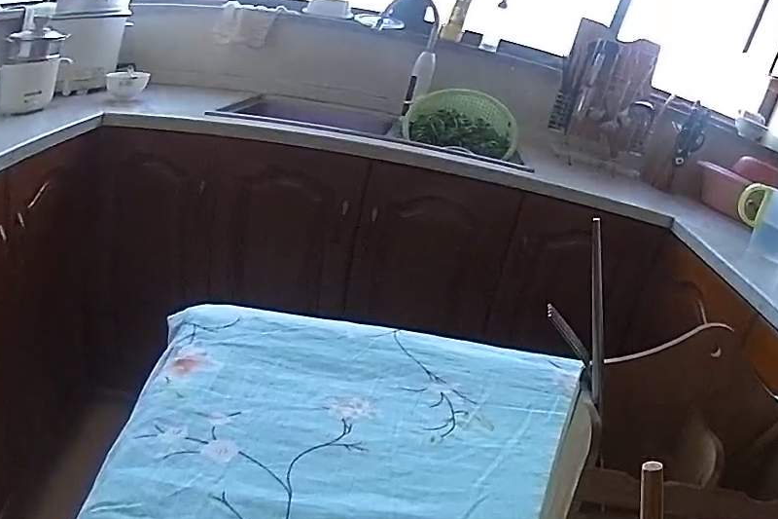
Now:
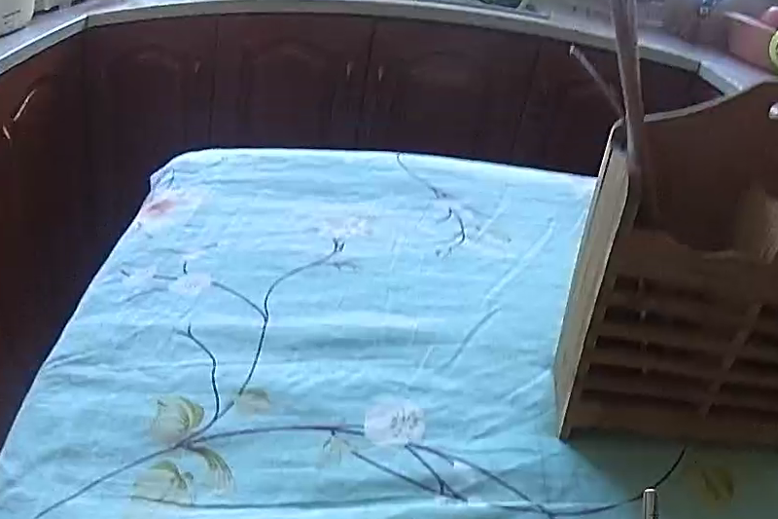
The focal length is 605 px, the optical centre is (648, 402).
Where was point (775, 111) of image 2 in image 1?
[716, 353]
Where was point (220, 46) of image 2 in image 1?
[225, 168]
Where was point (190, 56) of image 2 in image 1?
[196, 174]
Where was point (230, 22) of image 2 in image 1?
[236, 147]
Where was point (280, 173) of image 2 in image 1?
[291, 344]
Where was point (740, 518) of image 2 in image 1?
out of view
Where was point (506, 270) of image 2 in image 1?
[490, 458]
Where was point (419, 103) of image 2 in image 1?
[408, 248]
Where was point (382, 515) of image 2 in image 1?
out of view
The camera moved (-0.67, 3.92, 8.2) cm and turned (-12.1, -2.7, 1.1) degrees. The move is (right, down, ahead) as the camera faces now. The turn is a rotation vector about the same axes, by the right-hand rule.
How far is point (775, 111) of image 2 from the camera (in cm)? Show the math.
Match in image 1: (716, 353)
Lens distortion: too large to triangulate
Depth: about 28.4 cm
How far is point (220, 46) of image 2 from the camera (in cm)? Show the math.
Match in image 1: (225, 168)
Lens distortion: too large to triangulate
Depth: about 89.1 cm
